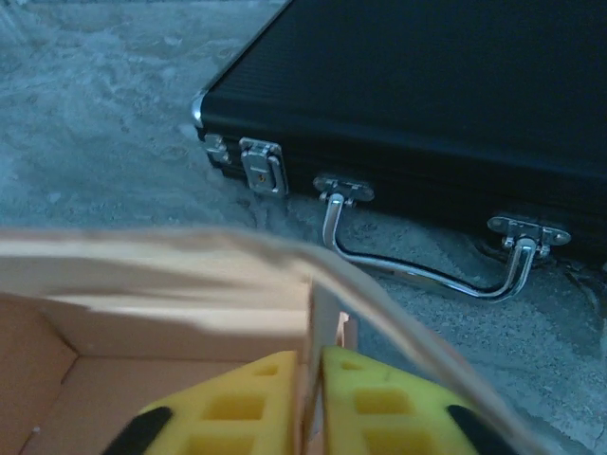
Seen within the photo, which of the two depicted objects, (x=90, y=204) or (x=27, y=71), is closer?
(x=90, y=204)

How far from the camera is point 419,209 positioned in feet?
0.66

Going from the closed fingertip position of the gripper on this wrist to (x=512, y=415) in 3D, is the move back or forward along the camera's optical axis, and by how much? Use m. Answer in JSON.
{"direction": "forward", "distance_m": 0.054}

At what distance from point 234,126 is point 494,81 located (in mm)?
142

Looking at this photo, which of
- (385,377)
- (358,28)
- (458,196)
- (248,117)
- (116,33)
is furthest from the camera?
(116,33)

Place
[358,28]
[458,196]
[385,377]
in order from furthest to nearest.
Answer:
[358,28] > [458,196] > [385,377]

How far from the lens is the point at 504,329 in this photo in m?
0.18

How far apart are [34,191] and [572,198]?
0.35 meters

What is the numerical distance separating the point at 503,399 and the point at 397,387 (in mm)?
121

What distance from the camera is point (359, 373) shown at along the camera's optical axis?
7.7 centimetres

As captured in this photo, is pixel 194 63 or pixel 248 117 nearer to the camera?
pixel 248 117

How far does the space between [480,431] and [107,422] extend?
0.18 metres

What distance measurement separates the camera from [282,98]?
8.13 inches

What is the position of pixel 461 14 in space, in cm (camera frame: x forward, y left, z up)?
(24.0, -10.2, 14.0)

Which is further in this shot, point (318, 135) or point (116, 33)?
point (116, 33)

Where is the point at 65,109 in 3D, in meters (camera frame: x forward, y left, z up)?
(0.352, 0.230, 0.114)

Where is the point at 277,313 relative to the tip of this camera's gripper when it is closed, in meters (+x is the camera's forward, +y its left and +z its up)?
(0.051, 0.012, 0.002)

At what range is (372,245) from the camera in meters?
0.22

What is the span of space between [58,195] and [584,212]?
33.1 centimetres

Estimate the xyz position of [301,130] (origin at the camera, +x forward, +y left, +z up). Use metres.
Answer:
(0.196, 0.002, 0.052)

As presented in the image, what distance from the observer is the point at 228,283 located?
12.9cm

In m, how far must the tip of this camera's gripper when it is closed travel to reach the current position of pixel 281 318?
0.06

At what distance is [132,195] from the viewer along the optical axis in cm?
26.8

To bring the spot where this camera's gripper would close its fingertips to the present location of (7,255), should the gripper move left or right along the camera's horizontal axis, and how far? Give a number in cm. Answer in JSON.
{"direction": "left", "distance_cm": 10.1}

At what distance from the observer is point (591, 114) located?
0.558 ft

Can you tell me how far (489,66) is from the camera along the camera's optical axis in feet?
0.66

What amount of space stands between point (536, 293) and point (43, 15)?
67.1 centimetres
